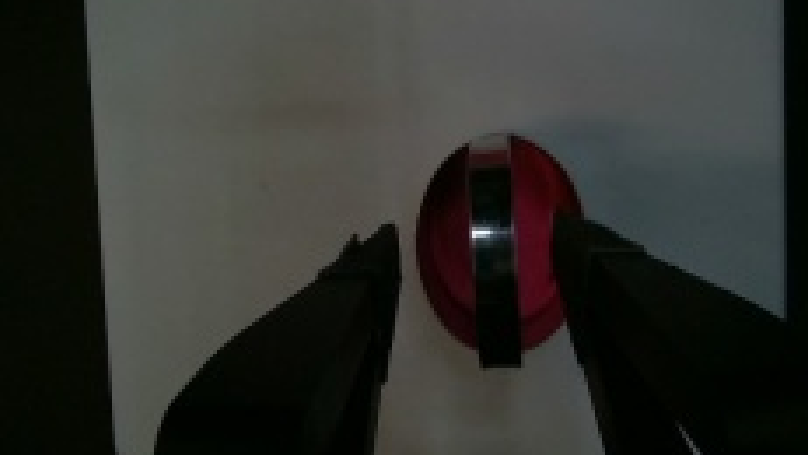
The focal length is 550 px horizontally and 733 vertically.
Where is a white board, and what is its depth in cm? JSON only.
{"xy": [267, 92], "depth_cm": 20.1}
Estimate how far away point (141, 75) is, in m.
0.206
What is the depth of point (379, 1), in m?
0.195
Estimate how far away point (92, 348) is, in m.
0.214
